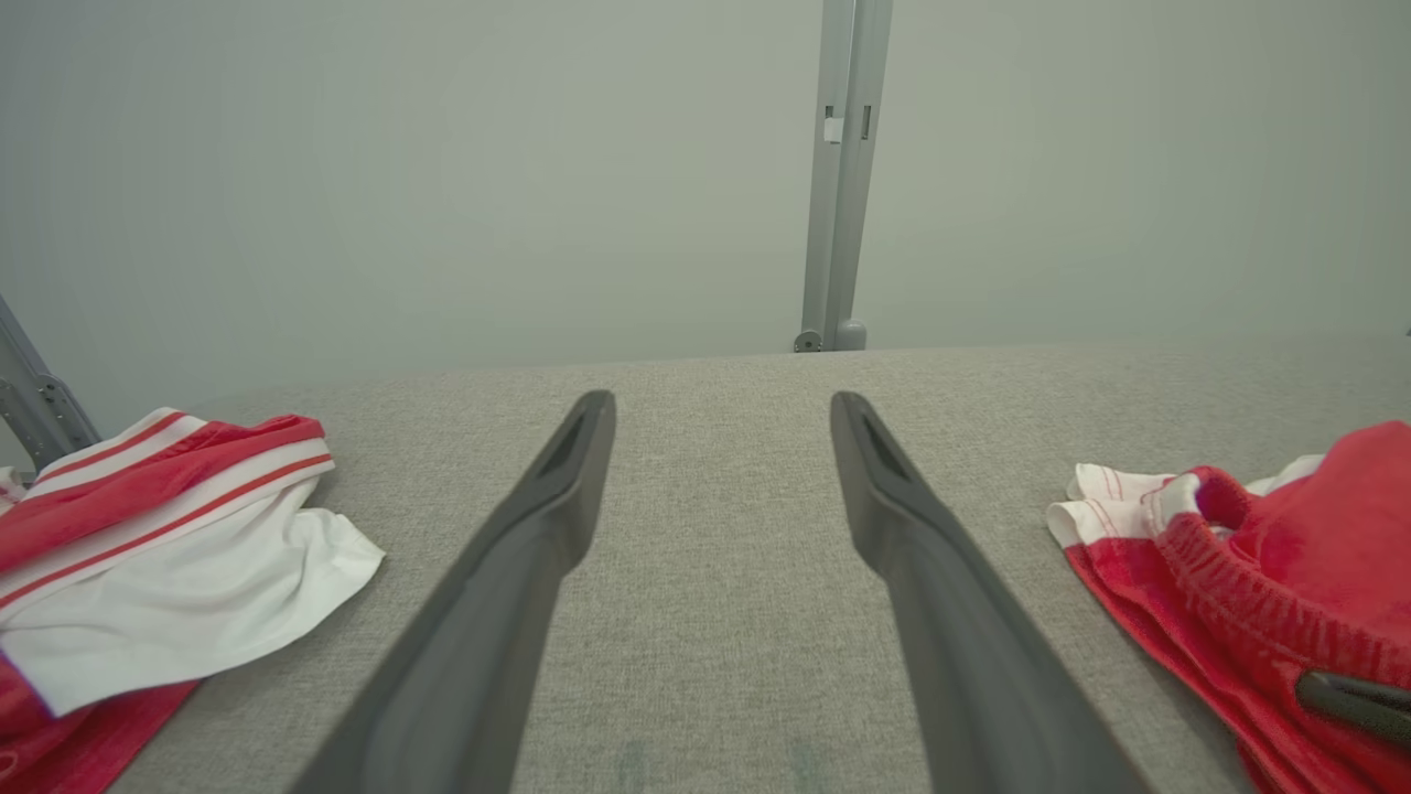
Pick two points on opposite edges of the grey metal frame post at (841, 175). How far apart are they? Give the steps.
True span ≈ 7.1 cm
Endpoints: (811, 173), (870, 178)
Apparent span = √((870 − 811)² + (178 − 173)²) = 59 px
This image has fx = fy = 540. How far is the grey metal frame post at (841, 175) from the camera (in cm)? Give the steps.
Depth = focal length × true span / apparent span = 540 × 7.1 / 59 = 65.0 cm
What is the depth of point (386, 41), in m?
0.505
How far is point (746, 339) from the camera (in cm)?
69.9
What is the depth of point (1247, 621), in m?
0.146
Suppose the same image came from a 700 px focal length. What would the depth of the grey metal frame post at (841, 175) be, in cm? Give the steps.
Depth = focal length × true span / apparent span = 700 × 7.1 / 59 = 84.2 cm
